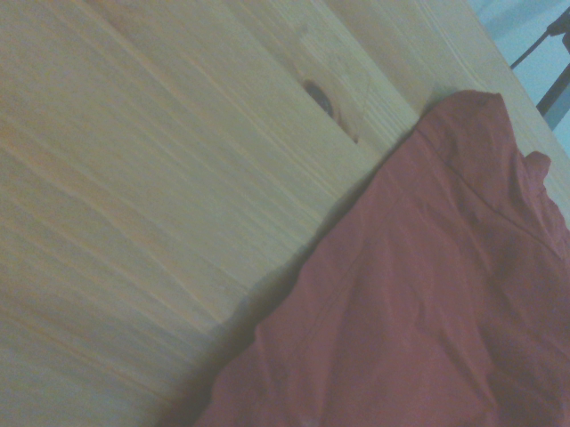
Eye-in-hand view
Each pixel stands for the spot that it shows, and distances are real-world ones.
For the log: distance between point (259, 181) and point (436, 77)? 19.0 cm.
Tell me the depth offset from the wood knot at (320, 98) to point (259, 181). -4.2 cm.
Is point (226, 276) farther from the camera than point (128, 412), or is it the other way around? Point (226, 276).
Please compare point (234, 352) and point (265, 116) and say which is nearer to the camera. Point (234, 352).
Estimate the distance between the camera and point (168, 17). 17.9 cm.
